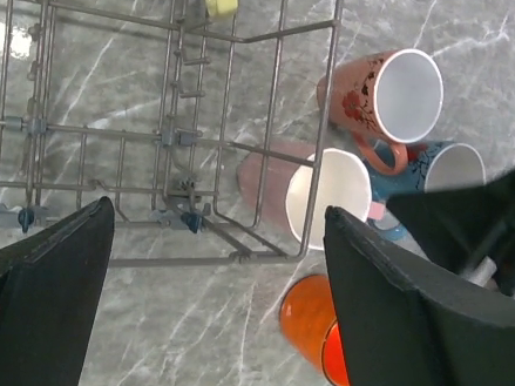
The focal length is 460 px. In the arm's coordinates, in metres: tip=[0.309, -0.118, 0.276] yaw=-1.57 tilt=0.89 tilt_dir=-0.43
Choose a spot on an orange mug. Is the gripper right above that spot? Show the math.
Orange mug: at (395, 92)
Where the gripper would land: (85, 151)
Offset right in the image ≈ 0.270 m
Offset up in the image ≈ 0.055 m
Image right, in the arm's axes = (cos(yaw), sin(yaw)) = (cos(-1.57), sin(-1.57)) = (0.001, -1.000)
Image up, in the arm's axes = (-sin(yaw), cos(yaw)) = (1.000, 0.001)
Move = offset right × image right + offset up × image up = 0.270 × (0.001, -1.000) + 0.055 × (1.000, 0.001) = (0.055, -0.270) m
Goal = tip + move = (0.309, -0.118) + (0.055, -0.270) = (0.364, -0.388) m
Distance to move = √(0.055² + (-0.270)²) = 0.276 m
Lined up (within 0.02 m)? 0.276 ≥ 0.02, so no
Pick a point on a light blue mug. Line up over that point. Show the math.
Light blue mug: at (442, 164)
Where the gripper would land: (85, 151)
Offset right in the image ≈ 0.327 m
Offset up in the image ≈ -0.015 m
Image right, in the arm's axes = (cos(yaw), sin(yaw)) = (cos(-1.57), sin(-1.57)) = (0.001, -1.000)
Image up, in the arm's axes = (-sin(yaw), cos(yaw)) = (1.000, 0.001)
Move = offset right × image right + offset up × image up = 0.327 × (0.001, -1.000) + (-0.015) × (1.000, 0.001) = (-0.015, -0.327) m
Goal = tip + move = (0.309, -0.118) + (-0.015, -0.327) = (0.294, -0.445) m
Distance to move = √((-0.015)² + (-0.327)²) = 0.327 m
Lined up before moving (within 0.02 m)? 0.327 ≥ 0.02, so no
